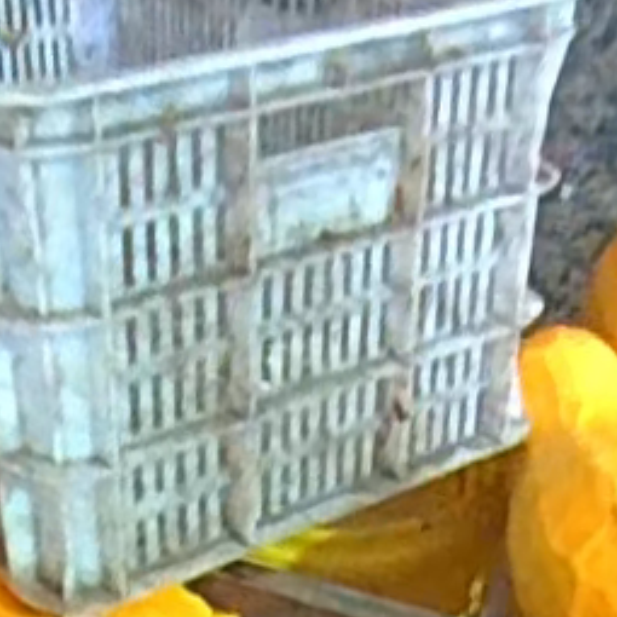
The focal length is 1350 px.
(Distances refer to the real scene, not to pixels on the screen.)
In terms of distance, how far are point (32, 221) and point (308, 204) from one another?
152 millimetres

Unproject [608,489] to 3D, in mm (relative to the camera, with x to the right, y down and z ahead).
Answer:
(165, 101, 762)

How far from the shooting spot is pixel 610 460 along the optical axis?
0.78 m

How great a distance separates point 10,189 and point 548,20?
31.1 centimetres

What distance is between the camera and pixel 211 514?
0.73 metres

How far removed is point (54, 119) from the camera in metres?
0.59

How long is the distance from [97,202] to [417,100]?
0.18 meters

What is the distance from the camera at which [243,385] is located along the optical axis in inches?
27.70

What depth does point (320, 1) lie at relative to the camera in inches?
37.71

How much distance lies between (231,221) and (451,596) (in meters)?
0.40

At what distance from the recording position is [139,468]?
66.9cm

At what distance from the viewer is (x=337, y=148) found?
69.0cm

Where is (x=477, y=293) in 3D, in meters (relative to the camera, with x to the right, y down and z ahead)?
(0.097, -0.008, 0.794)

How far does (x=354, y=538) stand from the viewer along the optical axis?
933 mm

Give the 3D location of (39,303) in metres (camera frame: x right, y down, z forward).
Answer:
(-0.125, -0.002, 0.623)

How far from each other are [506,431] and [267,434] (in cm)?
19.1

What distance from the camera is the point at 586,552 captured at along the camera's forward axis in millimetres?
744

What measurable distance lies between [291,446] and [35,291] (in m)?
0.19
